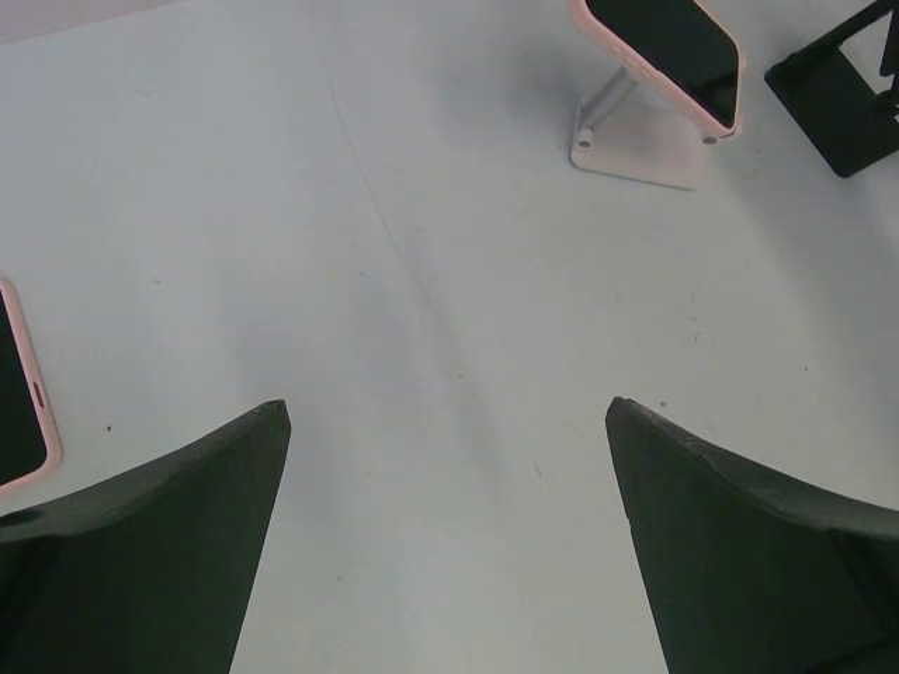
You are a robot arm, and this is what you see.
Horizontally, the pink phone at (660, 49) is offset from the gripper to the right.
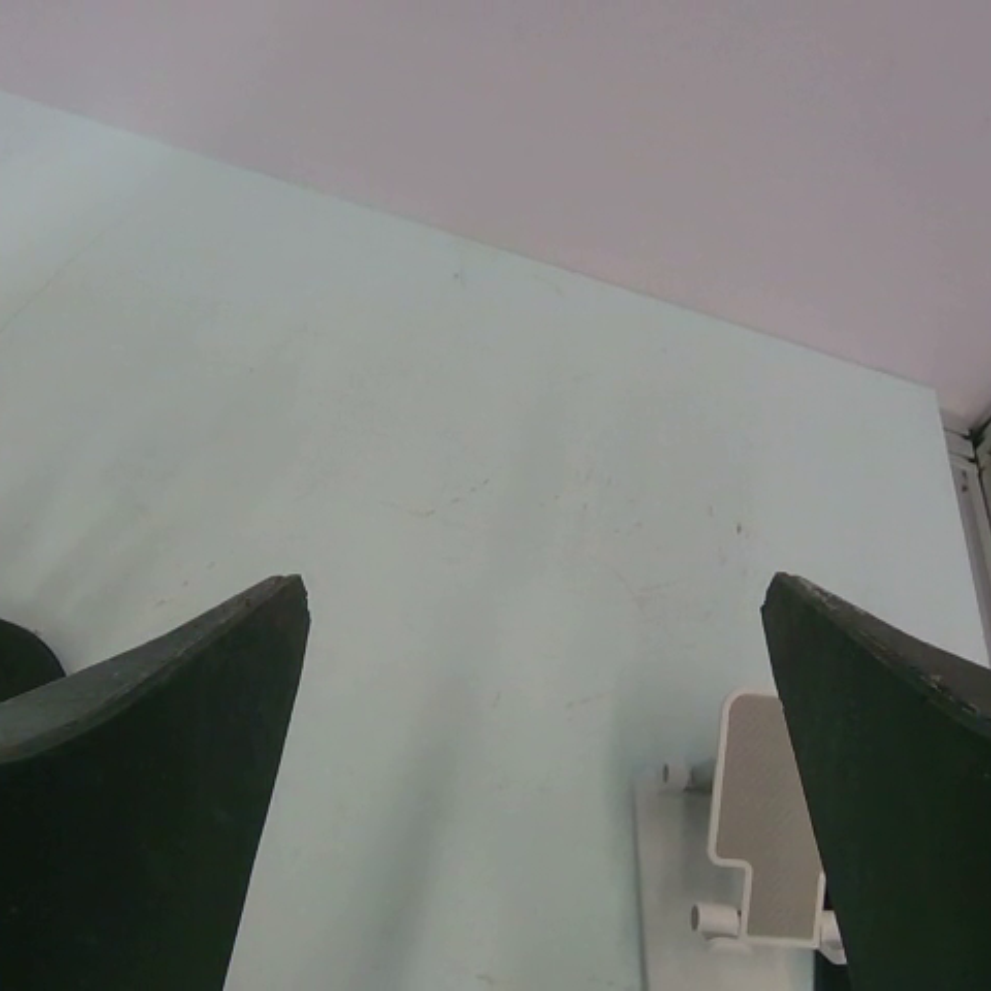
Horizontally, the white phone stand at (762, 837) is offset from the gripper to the right.
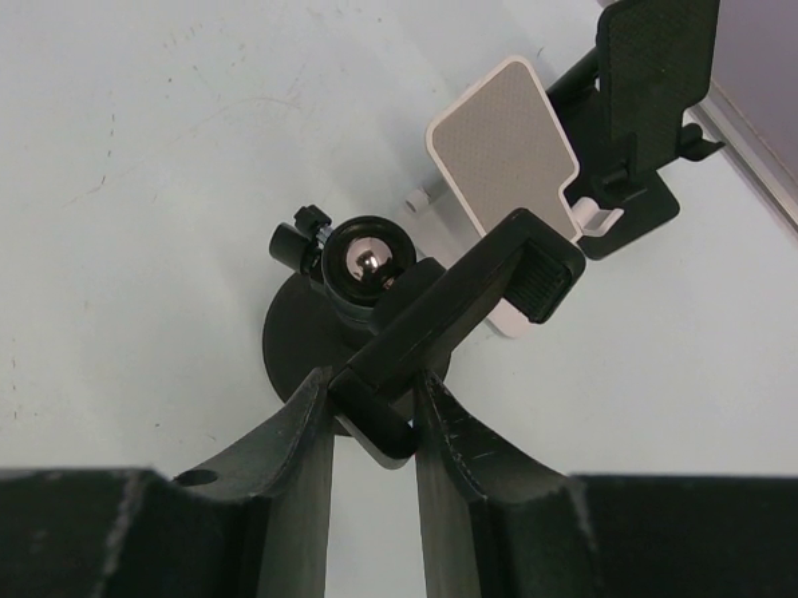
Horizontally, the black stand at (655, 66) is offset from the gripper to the right.
